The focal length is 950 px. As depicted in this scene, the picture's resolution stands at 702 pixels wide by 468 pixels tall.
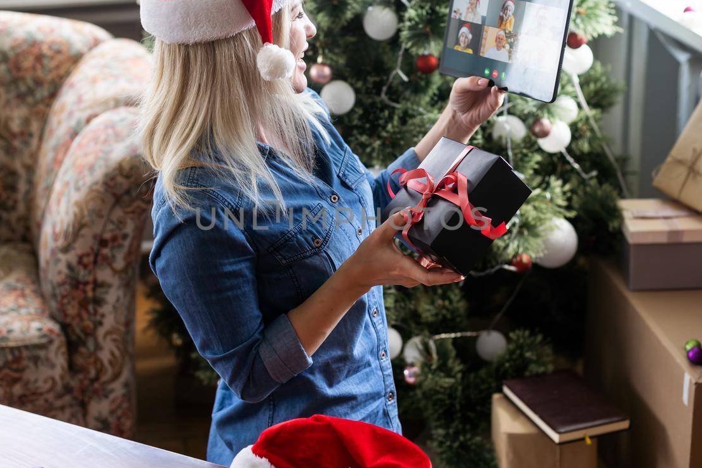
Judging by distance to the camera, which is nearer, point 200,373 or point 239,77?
point 239,77

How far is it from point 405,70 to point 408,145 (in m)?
0.16

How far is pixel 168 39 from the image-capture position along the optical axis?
1118 mm

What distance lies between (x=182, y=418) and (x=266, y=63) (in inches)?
60.3

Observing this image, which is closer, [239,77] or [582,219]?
[239,77]

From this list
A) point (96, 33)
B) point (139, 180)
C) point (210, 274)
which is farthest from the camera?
point (96, 33)

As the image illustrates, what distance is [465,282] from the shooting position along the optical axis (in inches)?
86.9

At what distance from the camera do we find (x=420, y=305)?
2038 mm

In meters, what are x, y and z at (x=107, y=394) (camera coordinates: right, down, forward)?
(-0.50, 0.33, 1.94)

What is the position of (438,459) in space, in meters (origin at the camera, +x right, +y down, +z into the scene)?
(0.19, 0.48, 2.01)

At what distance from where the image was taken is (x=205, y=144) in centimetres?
112

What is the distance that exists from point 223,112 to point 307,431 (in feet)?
1.35

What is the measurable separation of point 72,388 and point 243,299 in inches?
38.1

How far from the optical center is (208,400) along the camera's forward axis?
248 centimetres

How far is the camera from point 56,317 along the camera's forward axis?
193 cm

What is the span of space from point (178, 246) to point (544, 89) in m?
0.56

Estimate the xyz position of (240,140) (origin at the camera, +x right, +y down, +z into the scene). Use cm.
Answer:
(-13, -11, 112)

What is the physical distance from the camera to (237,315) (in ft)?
3.61

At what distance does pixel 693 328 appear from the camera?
5.75 ft

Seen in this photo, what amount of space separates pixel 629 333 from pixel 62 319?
114cm

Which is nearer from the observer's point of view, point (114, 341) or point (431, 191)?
point (431, 191)

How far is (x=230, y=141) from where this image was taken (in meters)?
1.11

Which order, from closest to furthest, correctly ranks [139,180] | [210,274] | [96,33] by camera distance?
[210,274] < [139,180] < [96,33]
